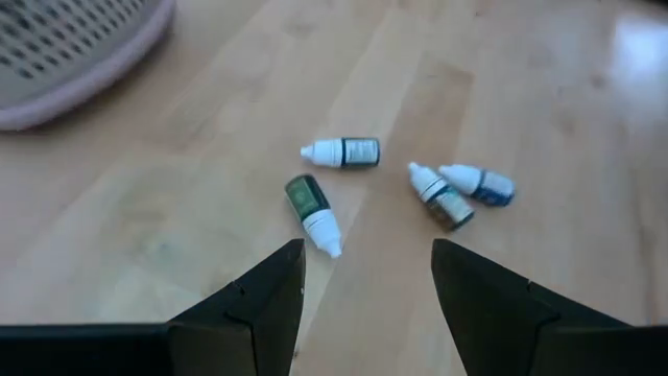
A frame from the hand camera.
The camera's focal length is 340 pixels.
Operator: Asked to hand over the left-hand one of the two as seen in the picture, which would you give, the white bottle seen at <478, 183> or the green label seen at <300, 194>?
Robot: the green label
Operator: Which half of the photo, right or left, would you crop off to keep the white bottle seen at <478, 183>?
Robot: left
